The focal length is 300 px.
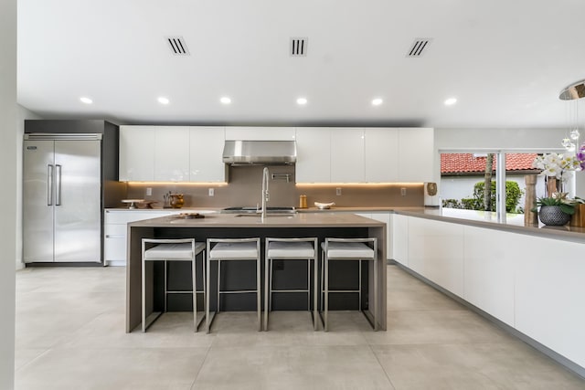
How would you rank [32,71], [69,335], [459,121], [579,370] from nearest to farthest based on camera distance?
[579,370], [69,335], [32,71], [459,121]

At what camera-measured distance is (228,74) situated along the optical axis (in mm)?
3469

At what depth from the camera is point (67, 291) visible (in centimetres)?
329

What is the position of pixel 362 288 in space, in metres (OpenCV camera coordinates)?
(0.65, 0.86, 2.73)

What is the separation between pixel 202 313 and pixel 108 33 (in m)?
2.71

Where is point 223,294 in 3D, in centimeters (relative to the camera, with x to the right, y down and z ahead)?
(-63, 91, 269)

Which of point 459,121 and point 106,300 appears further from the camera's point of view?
point 459,121

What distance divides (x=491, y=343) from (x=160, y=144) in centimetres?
482

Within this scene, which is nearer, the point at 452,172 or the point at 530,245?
the point at 530,245

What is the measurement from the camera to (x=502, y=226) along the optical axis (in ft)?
7.11

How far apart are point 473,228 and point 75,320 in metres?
3.50

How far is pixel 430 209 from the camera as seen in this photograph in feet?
14.7

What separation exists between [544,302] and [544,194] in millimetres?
893

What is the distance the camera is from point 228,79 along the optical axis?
141 inches

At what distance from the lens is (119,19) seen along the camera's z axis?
2.57m

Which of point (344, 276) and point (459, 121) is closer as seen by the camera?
point (344, 276)

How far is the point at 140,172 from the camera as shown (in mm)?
4750

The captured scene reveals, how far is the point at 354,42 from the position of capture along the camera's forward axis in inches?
113

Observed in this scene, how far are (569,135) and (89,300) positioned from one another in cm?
768

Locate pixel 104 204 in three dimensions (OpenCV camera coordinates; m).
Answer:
(-2.82, 0.14, 4.43)

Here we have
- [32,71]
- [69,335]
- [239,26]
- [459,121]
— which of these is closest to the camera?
[69,335]

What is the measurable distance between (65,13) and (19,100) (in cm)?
257

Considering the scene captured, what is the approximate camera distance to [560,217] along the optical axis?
1.92 meters
